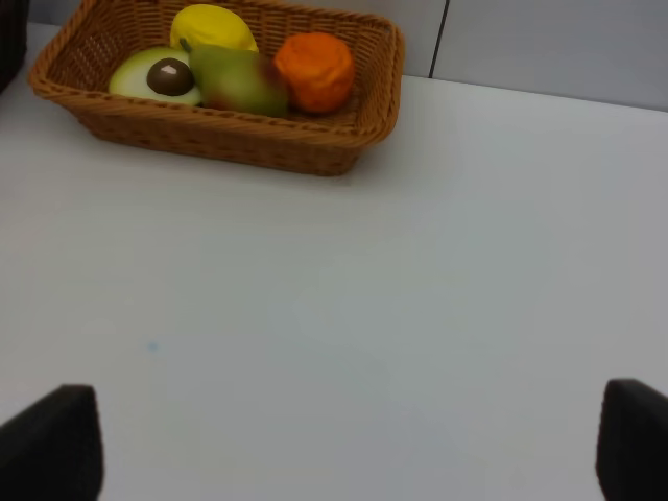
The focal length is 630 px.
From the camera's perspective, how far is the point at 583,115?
0.650 m

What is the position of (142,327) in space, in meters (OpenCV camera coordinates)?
(-0.131, 0.050, 0.434)

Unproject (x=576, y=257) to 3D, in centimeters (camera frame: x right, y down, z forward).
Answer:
(19.7, 0.2, 51.3)

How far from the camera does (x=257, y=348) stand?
0.430m

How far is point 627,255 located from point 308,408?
29.8 centimetres

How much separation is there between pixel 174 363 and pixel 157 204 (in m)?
0.154

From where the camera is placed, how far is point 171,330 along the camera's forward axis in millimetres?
434

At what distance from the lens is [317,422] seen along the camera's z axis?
397 mm

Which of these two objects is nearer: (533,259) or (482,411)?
(482,411)

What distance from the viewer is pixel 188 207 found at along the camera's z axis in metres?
0.514

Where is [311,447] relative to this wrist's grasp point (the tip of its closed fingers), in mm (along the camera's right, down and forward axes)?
(-18, 87, 266)

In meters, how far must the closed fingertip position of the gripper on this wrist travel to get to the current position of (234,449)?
0.282

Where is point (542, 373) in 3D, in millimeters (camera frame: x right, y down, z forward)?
(144, 82, 435)

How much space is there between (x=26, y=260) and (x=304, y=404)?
0.765ft

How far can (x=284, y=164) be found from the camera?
53.8cm

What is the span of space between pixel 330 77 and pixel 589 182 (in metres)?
0.253

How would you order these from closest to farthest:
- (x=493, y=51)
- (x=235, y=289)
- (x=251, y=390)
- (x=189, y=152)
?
(x=251, y=390), (x=235, y=289), (x=189, y=152), (x=493, y=51)

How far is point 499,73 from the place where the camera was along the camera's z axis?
2.154ft

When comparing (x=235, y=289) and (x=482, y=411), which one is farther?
(x=235, y=289)

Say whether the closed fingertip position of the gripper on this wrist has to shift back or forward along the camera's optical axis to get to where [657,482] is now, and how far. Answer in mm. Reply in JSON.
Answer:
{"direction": "back", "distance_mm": 19}

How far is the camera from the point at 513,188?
0.564 metres

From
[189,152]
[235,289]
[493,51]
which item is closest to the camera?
[235,289]

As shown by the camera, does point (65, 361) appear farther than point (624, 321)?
No

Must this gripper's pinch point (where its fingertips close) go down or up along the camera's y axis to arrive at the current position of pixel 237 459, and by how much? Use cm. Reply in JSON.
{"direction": "down", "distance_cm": 9.2}

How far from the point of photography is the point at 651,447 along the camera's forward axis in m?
0.102

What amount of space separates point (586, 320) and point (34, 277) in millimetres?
402
